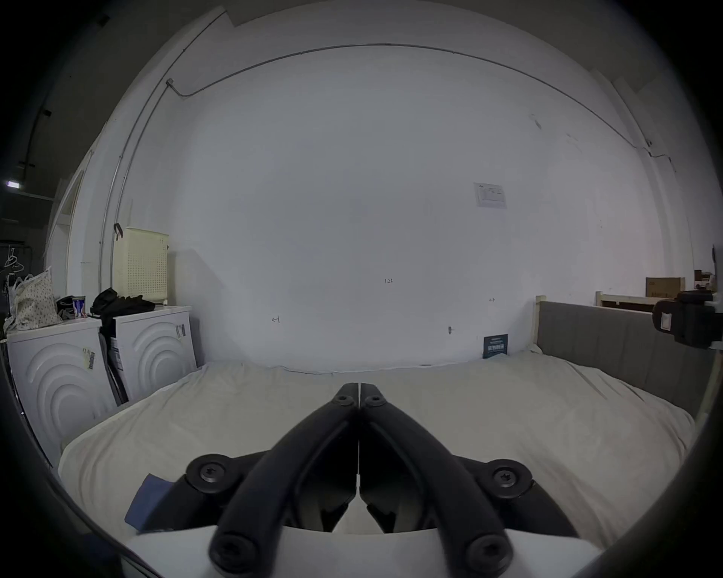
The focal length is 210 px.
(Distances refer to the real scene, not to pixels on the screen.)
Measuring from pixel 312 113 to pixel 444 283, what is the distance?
1420mm

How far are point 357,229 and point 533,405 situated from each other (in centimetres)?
114.3

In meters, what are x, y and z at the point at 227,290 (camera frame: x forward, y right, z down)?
(1.187, -0.847, 0.003)

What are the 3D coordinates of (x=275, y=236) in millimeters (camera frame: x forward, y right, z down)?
(1162, -505, -311)

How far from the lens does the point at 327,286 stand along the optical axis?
1153 mm

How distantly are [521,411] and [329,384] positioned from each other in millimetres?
785

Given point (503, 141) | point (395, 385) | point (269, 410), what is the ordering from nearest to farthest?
point (269, 410), point (395, 385), point (503, 141)

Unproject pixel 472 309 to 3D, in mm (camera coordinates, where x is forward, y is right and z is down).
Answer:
(1118, 632, 111)

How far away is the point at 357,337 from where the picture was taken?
1147 millimetres

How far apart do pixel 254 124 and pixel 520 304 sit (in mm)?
2208

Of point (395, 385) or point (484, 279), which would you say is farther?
point (484, 279)

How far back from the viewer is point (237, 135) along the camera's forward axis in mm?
1148

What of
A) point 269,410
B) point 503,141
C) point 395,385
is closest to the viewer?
point 269,410

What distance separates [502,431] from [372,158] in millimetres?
1414

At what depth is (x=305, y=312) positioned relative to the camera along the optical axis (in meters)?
1.161

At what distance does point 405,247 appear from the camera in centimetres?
112.9

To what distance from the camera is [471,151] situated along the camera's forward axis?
1.088 m

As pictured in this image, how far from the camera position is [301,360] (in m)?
1.164

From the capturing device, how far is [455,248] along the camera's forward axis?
43.97 inches

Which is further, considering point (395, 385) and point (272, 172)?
point (272, 172)

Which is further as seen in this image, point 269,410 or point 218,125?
point 218,125

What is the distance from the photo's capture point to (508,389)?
0.666 metres

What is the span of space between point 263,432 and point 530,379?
1045 mm
